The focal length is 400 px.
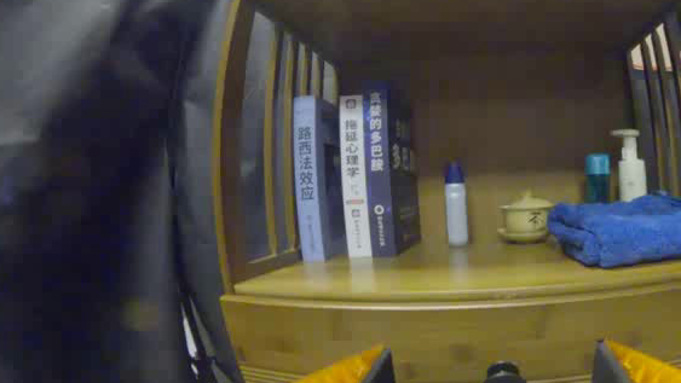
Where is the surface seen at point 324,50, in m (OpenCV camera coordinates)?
(-0.043, -0.266, 0.632)

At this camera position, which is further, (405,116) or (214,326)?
(214,326)

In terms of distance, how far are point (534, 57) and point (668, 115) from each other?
27.9 centimetres

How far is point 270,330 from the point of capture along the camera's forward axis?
1.184 ft

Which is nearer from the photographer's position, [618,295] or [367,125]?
[618,295]

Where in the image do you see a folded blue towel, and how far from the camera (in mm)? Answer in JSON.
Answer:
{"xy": [640, 228], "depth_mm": 290}

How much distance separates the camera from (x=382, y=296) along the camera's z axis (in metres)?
0.337

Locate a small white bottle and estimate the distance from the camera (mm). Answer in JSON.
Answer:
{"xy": [455, 207], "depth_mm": 552}

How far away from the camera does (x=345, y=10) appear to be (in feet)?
1.587

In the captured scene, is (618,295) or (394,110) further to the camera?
(394,110)

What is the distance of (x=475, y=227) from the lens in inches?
25.00

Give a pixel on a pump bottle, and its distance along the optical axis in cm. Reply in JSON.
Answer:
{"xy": [629, 166], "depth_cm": 47.5}

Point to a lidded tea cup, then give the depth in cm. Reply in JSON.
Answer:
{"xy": [525, 218], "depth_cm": 50.3}

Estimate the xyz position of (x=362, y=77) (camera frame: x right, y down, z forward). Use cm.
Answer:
(2.9, -23.9, 71.2)

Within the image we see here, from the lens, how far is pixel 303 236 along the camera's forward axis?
1.774 feet

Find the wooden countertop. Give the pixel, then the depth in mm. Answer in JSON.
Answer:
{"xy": [440, 274], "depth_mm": 379}

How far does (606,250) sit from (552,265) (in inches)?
2.67

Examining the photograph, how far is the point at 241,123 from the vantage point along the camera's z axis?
16.80 inches

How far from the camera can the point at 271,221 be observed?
49.1 centimetres

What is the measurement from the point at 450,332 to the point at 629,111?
0.566 metres

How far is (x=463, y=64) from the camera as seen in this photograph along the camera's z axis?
0.651 m

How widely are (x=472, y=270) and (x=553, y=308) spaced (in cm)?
11.9
